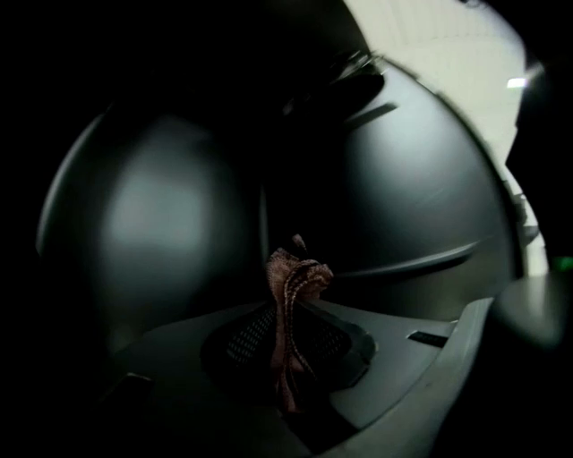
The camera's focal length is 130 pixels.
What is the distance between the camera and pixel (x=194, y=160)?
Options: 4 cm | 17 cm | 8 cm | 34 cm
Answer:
17 cm
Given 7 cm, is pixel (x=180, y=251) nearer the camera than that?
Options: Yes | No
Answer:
No
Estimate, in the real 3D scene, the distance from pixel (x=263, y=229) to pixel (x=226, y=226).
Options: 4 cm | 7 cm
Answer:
7 cm
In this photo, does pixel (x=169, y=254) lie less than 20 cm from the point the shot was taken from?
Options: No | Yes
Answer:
Yes
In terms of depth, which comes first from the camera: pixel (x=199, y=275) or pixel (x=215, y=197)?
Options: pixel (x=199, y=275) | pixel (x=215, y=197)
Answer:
pixel (x=199, y=275)
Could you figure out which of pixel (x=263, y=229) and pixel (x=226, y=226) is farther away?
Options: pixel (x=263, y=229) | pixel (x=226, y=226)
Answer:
pixel (x=263, y=229)
